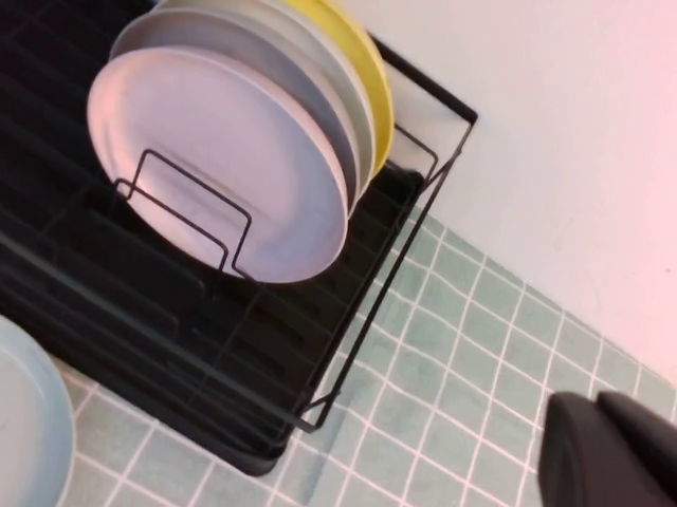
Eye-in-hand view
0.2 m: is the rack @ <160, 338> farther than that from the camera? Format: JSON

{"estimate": true}

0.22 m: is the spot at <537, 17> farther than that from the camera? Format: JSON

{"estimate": true}

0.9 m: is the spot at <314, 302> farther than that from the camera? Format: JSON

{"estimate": false}

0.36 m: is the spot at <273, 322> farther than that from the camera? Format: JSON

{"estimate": true}

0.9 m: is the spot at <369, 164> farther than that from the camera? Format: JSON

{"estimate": false}

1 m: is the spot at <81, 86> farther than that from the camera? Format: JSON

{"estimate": false}

